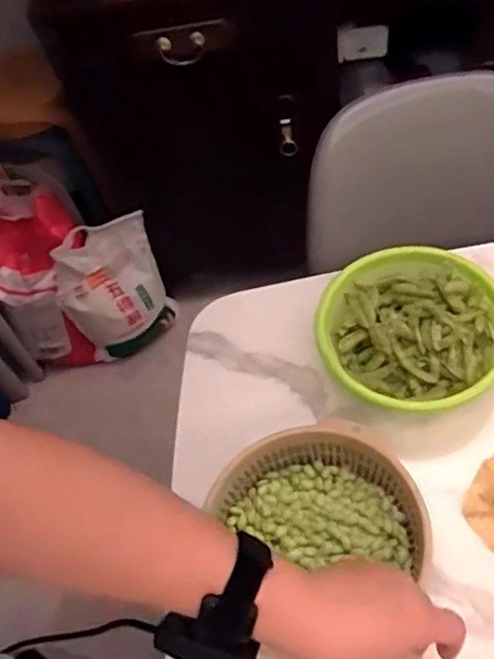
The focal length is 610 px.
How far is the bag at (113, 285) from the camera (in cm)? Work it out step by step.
Opposite edges: (83, 226), (129, 356)
True size ≈ 36.4 cm
Size in pixels = √((129 − 83)² + (356 − 226)²) = 138 px
Distance = focal length × true size / size in pixels = 610 × 36.4 / 138 = 160.9 cm
